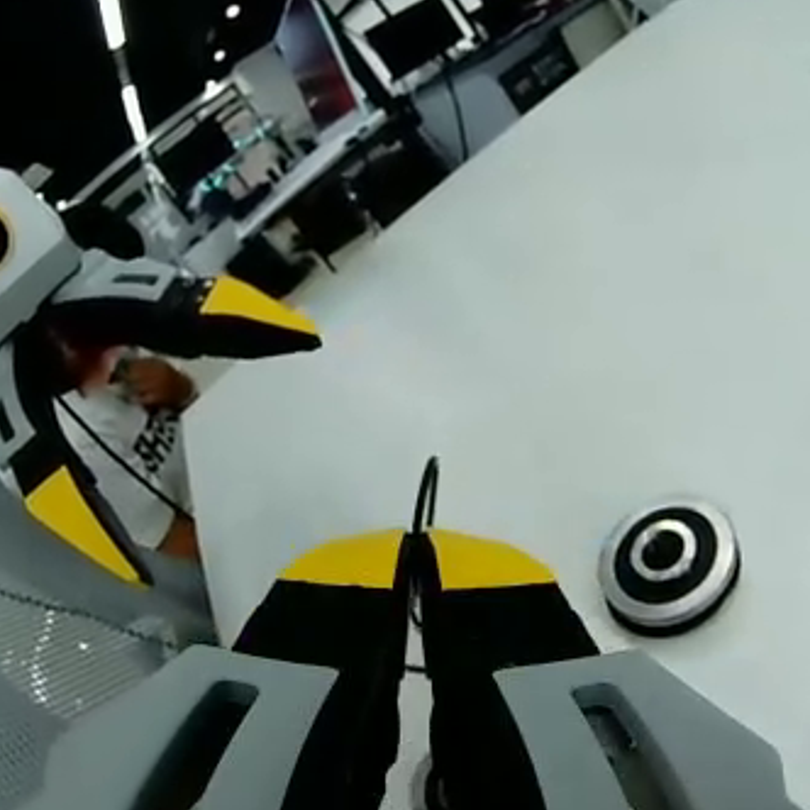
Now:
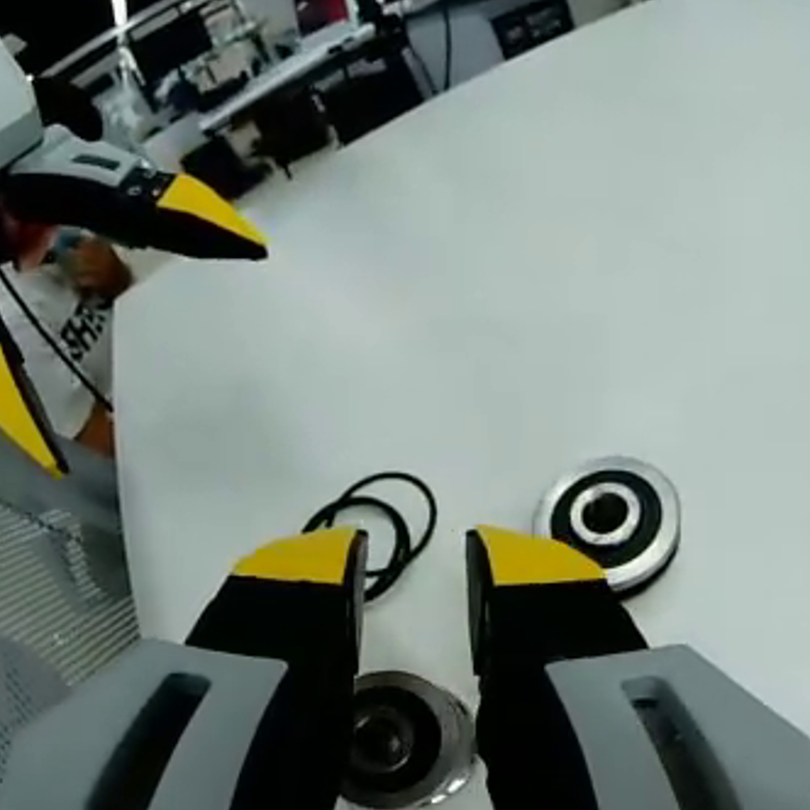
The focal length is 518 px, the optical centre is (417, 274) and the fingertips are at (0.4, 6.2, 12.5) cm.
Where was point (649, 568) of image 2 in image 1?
[705, 600]
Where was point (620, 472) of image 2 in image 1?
[676, 508]
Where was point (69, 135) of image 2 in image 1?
[106, 257]
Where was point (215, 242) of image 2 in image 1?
[267, 340]
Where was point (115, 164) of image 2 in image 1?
[154, 278]
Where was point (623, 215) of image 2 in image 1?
[650, 253]
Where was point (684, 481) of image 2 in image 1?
[739, 508]
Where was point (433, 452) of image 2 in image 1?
[502, 511]
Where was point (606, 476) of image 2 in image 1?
[662, 514]
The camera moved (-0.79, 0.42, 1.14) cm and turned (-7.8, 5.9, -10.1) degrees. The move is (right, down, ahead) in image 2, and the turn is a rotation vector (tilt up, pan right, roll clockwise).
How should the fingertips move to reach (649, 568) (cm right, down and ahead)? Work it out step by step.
In image 1: (705, 600)
Lens distortion: too large to triangulate
Estimated depth ≈ 10.8 cm
Right of the camera ≈ 6.0 cm
Down from the camera ≈ 7.5 cm
Offset = (right, down, depth) - fingertips = (6.0, 7.5, 10.8) - (0.4, 6.2, 12.5) = (5.6, 1.3, -1.7) cm
If I closed now, would that point be between the fingertips? no
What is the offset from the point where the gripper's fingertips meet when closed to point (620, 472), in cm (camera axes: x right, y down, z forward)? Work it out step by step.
In image 1: (676, 508)
Lens distortion: too large to triangulate
Estimated depth ≈ 13.3 cm
Right of the camera ≈ 5.8 cm
Down from the camera ≈ 5.7 cm
Offset = (right, down, depth) - fingertips = (5.8, 5.7, 13.3) - (0.4, 6.2, 12.5) = (5.4, -0.5, 0.8) cm
If I closed now, would that point be between the fingertips? no
